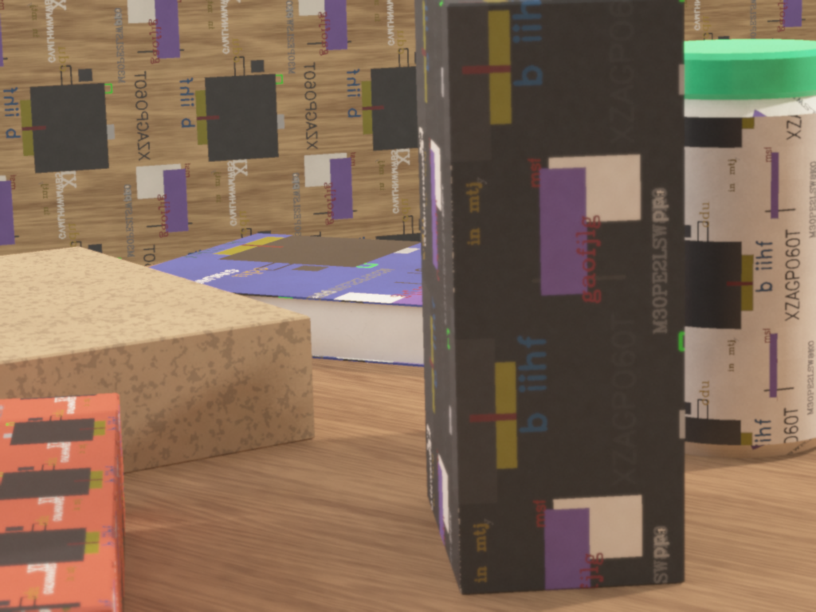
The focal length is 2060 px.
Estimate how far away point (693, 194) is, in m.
0.668
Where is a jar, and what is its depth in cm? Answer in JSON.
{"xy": [750, 247], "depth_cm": 66.6}
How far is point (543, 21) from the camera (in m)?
0.529
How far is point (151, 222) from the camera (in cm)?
394.8
